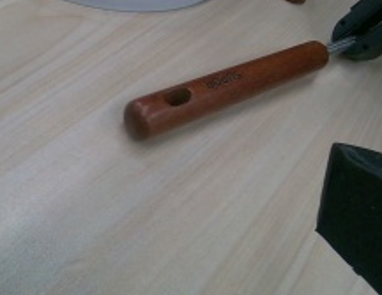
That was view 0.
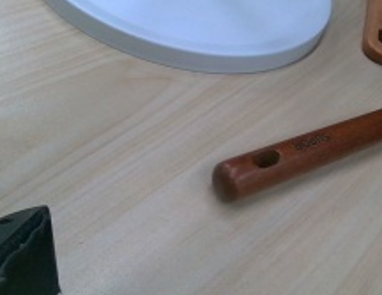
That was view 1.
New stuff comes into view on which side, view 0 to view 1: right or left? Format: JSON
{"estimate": "left"}
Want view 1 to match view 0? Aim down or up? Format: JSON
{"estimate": "down"}
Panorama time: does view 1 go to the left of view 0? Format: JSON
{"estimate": "yes"}
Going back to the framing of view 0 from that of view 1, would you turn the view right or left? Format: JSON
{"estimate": "right"}
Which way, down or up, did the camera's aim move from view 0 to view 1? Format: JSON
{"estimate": "up"}
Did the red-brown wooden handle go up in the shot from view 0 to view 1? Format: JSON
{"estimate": "no"}
